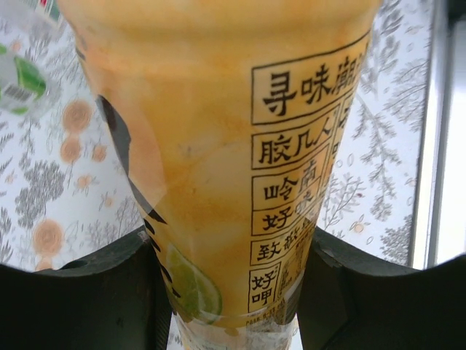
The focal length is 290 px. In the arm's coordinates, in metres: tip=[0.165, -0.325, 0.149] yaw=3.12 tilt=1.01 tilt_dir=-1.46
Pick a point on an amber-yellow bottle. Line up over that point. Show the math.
Amber-yellow bottle: pixel (218, 146)
Going straight down, the gripper lands at: (232, 211)
Gap right in the picture: about 0.020 m, ignoring height (the point only appears left of the landing spot because of the viewpoint)
Gap up in the picture: about 0.010 m
Picture right, in the arm's axes = (cos(yaw), sin(yaw)) = (cos(3.12), sin(3.12)) = (-1.000, 0.022)
Picture up, in the arm's axes = (-sin(yaw), cos(yaw)) = (-0.022, -1.000)
Move = gap right * picture right + gap up * picture up = 0.020 * (-1.000, 0.022) + 0.010 * (-0.022, -1.000) = (-0.020, -0.010) m
New position = tip + move = (0.165, -0.325) + (-0.020, -0.010) = (0.145, -0.335) m
Distance to move = sqrt((-0.020)^2 + (-0.010)^2) = 0.022 m
Lined up before moving (within 0.02 m)? 0.022 >= 0.02, so no
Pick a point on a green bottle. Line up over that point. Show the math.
Green bottle: pixel (18, 80)
Going straight down, the gripper lands at: (232, 211)
Gap right in the picture: about -0.245 m
Gap up in the picture: about 0.135 m
Picture right, in the arm's axes = (cos(yaw), sin(yaw)) = (cos(3.12), sin(3.12)) = (-1.000, 0.022)
Picture up, in the arm's axes = (-sin(yaw), cos(yaw)) = (-0.022, -1.000)
Move = gap right * picture right + gap up * picture up = -0.245 * (-1.000, 0.022) + 0.135 * (-0.022, -1.000) = (0.242, -0.140) m
New position = tip + move = (0.165, -0.325) + (0.242, -0.140) = (0.407, -0.465) m
Distance to move = sqrt(0.242^2 + (-0.140)^2) = 0.280 m
Lined up before moving (within 0.02 m)? 0.280 >= 0.02, so no
